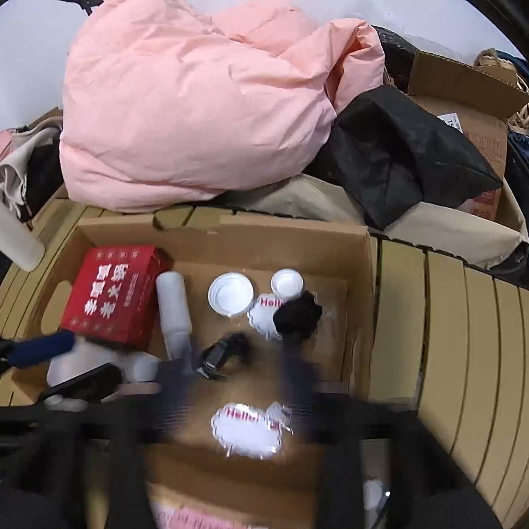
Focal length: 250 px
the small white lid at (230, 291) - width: 4.2 cm.
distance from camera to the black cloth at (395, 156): 21.2 cm.
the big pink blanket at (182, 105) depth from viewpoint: 19.1 cm.
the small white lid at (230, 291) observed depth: 22.4 cm.
